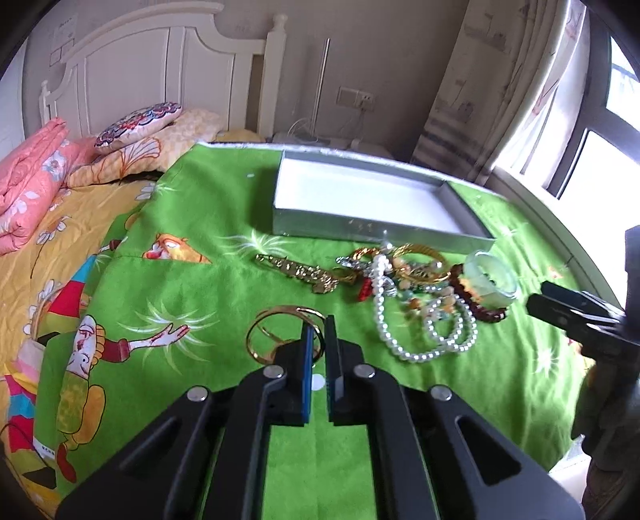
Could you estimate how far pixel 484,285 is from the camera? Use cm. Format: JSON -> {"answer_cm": 20.8}
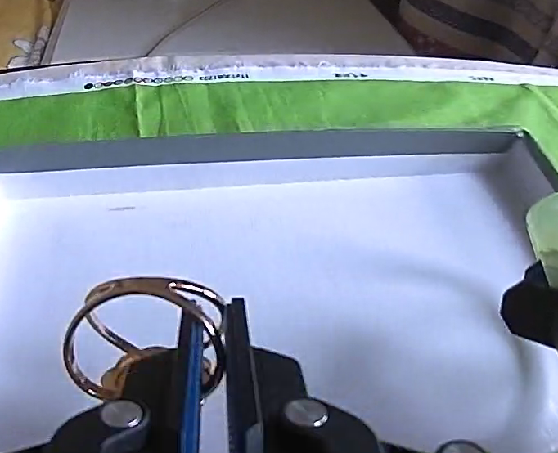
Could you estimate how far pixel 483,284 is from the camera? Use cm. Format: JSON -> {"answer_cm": 22.8}
